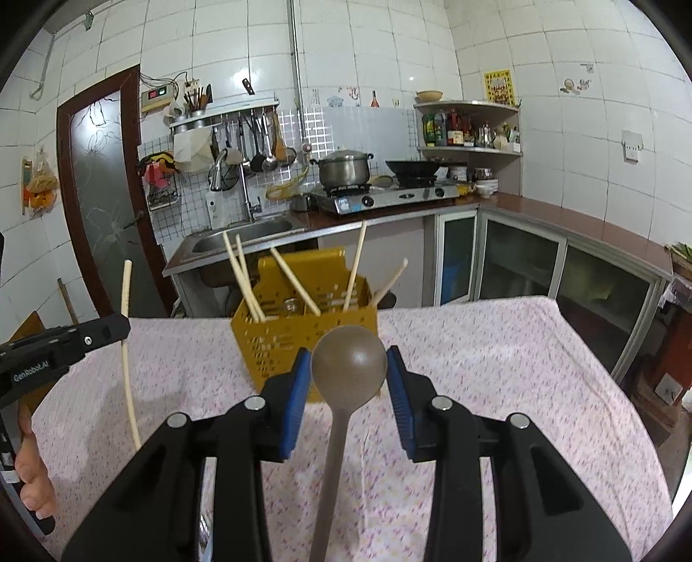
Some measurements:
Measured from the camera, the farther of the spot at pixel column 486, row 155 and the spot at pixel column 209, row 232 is the spot at pixel column 486, row 155.
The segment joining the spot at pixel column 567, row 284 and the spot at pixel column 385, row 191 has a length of 0.98 m.
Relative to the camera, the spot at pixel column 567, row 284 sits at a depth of 0.92 m.
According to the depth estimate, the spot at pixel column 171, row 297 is 1.39 m from the camera.
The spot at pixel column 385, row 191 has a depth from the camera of 1.16 m.
